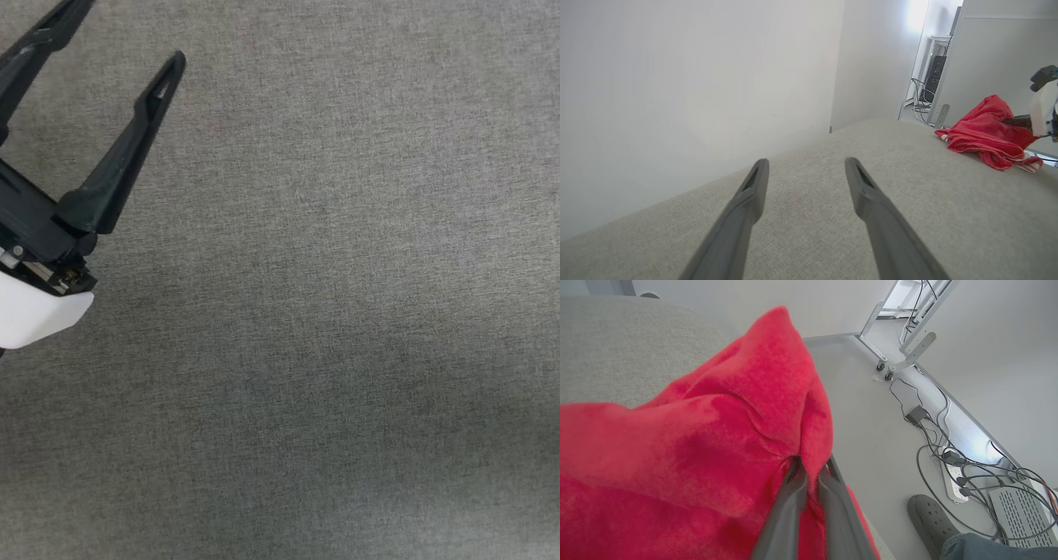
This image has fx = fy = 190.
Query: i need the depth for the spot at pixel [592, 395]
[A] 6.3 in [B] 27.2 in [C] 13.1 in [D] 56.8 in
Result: [A]
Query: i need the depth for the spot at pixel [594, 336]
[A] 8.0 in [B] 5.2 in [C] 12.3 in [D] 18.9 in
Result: [A]
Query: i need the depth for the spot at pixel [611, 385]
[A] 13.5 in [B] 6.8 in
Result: [B]
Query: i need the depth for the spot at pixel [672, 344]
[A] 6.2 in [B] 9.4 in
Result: [B]
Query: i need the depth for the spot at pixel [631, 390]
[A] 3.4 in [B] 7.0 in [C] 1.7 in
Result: [B]
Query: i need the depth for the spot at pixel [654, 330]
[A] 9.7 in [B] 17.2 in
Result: [A]
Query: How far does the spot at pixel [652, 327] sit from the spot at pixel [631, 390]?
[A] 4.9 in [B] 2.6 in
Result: [A]
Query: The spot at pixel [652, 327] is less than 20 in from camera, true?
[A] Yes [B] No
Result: [A]
